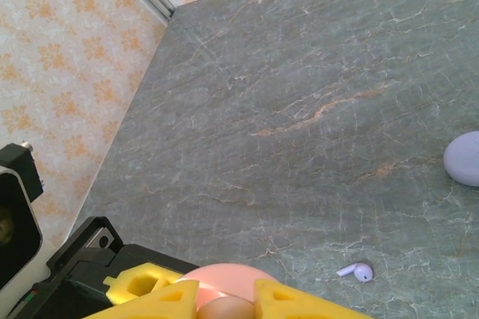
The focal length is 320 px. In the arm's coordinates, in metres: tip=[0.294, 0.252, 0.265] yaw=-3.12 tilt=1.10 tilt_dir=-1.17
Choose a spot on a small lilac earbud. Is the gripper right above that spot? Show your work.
Small lilac earbud: pixel (361, 270)
Spot straight below the gripper: (228, 294)
Error right in the picture: about -0.019 m (measured parallel to the ground, though from here the point appears right of the landing spot)
Error up in the picture: about 0.052 m
Picture right, in the arm's axes = (cos(yaw), sin(yaw)) = (cos(-3.12), sin(-3.12)) = (-1.000, -0.022)
Picture up, in the arm's axes = (-sin(yaw), cos(yaw)) = (0.022, -1.000)
Move = error right * picture right + error up * picture up = -0.019 * (-1.000, -0.022) + 0.052 * (0.022, -1.000) = (0.020, -0.052) m
Target = tip + move = (0.294, 0.252) + (0.020, -0.052) = (0.314, 0.200) m
Distance to move = sqrt(0.020^2 + (-0.052)^2) = 0.056 m
Lined up (within 0.02 m)? 0.056 >= 0.02, so no
